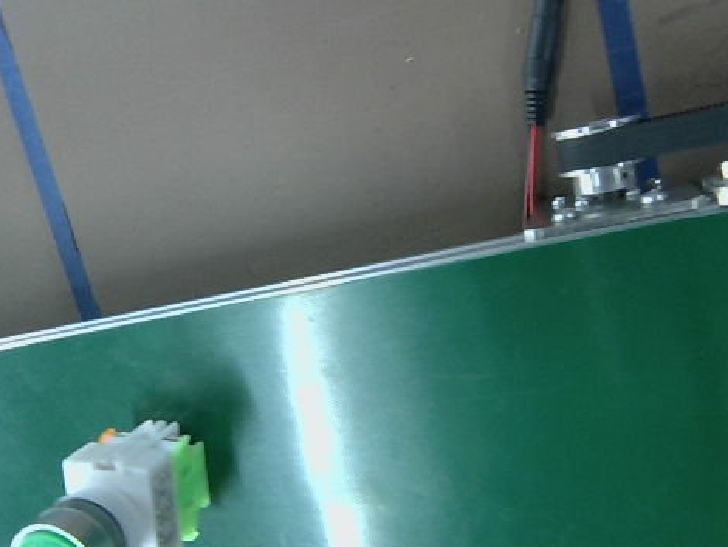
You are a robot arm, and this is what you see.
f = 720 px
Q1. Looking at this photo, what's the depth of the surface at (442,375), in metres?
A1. About 0.218 meters.

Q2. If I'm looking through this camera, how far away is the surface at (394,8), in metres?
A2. About 0.267 meters.

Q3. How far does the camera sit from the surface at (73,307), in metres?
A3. About 0.331 meters.

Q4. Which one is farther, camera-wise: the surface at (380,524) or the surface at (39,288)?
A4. The surface at (39,288).

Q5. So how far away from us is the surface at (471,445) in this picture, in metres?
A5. About 0.220 meters.

